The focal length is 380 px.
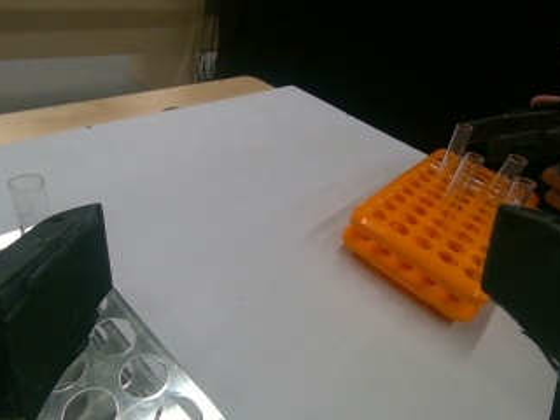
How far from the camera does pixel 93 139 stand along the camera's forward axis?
40.7cm

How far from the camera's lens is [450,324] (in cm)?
32.2

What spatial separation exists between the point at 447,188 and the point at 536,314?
353 millimetres

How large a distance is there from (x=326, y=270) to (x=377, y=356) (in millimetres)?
84

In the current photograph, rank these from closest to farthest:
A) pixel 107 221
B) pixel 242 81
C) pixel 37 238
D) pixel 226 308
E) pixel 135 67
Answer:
pixel 37 238, pixel 226 308, pixel 107 221, pixel 242 81, pixel 135 67

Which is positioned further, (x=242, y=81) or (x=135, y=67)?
(x=135, y=67)

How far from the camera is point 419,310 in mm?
326

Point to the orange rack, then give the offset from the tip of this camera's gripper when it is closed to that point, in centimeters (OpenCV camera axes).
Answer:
[420,254], offset (10.8, 2.9, 19.5)

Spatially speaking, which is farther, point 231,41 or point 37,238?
point 231,41

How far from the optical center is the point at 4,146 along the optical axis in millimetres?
359

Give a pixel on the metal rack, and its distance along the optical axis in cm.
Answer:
[121,375], 14.9 cm

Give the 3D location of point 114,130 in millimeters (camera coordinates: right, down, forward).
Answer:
(-195, -94, 432)

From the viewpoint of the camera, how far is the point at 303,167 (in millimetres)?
474

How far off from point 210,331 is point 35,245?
0.676 ft

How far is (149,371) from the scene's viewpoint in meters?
0.154

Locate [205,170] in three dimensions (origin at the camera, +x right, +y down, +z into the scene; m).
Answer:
(-0.082, -0.043, 0.413)

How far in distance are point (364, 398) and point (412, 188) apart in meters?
0.218

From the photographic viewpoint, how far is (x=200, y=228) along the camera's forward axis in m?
0.337

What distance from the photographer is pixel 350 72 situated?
1278 mm
